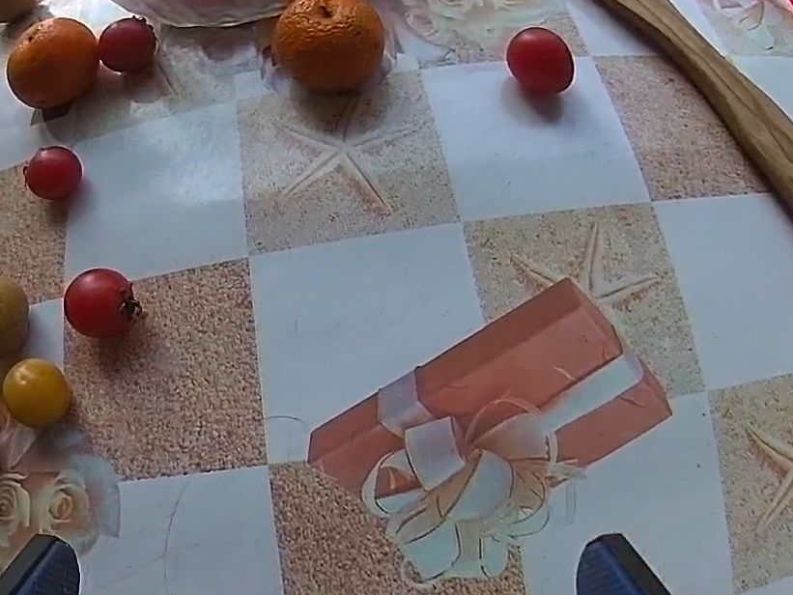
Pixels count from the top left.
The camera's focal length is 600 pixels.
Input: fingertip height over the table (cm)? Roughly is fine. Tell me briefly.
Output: The drop is 3 centimetres.
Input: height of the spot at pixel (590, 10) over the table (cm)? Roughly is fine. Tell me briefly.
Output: Its height is 0 centimetres.
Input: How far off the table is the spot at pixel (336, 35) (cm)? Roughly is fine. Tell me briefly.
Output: Its height is 3 centimetres.
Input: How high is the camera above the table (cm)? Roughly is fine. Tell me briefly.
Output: It's 16 centimetres up.
